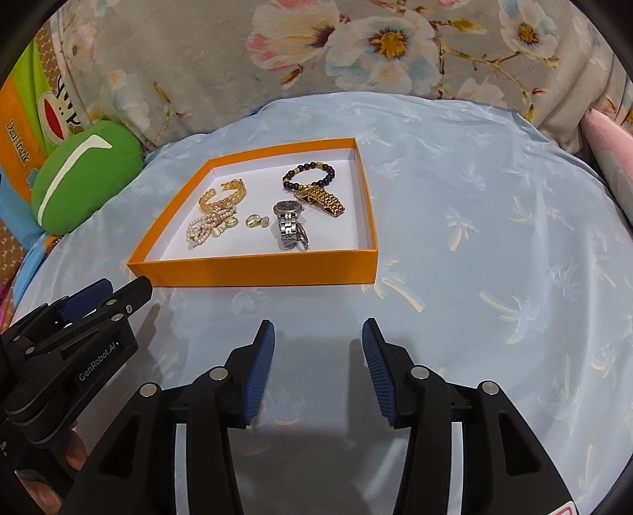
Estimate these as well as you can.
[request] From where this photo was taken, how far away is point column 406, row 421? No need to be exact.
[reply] 6 cm
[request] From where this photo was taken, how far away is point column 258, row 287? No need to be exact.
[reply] 17 cm
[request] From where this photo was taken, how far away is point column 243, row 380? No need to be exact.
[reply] 8 cm
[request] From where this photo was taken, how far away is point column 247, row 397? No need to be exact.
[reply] 7 cm
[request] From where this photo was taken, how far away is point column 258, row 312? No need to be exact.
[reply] 16 cm
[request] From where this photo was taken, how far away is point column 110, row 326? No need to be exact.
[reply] 8 cm
